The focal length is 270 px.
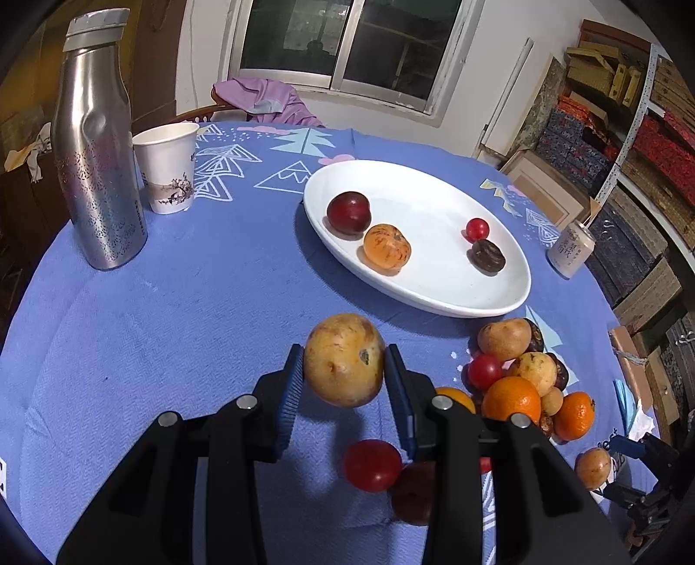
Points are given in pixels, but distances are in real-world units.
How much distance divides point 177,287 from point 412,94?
1542 millimetres

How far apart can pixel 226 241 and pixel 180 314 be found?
8.4cm

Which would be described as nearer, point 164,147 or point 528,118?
point 164,147

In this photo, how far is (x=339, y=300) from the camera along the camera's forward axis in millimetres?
206

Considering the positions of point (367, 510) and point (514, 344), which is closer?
point (367, 510)

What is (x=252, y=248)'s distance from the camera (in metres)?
0.222

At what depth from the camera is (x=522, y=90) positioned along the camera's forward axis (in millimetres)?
937

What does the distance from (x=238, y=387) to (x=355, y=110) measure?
1.362m

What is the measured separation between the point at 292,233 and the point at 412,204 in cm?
16.9

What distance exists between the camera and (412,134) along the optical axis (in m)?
1.241

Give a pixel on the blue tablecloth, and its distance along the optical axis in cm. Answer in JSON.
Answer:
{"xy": [173, 326], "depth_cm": 15.6}

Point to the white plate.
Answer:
[434, 300]

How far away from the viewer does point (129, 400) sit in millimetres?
113

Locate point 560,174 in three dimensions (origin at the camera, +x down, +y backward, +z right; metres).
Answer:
(-0.578, -0.942, 1.120)

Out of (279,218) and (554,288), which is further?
(554,288)

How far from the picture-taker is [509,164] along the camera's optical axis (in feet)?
4.135

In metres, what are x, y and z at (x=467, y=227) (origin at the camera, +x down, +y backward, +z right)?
(-0.073, -0.301, 0.154)

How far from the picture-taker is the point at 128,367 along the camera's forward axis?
125 millimetres

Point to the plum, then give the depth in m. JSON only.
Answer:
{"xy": [349, 213], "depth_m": 0.225}

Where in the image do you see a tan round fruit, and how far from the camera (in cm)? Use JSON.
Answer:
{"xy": [343, 360], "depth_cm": 10.5}

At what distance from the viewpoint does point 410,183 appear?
0.342m
